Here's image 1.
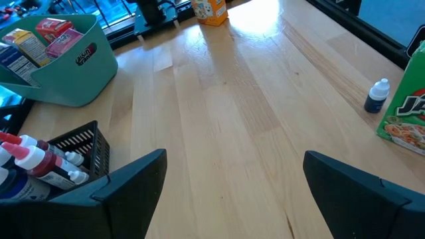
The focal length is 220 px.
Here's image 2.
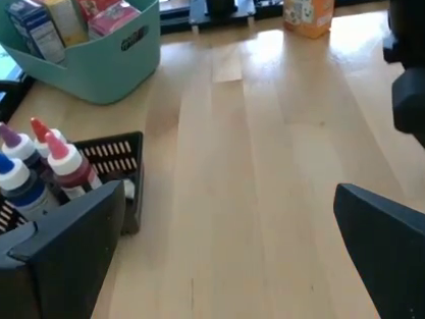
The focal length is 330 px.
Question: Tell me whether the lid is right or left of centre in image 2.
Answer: left

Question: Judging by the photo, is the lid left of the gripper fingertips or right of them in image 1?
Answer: left

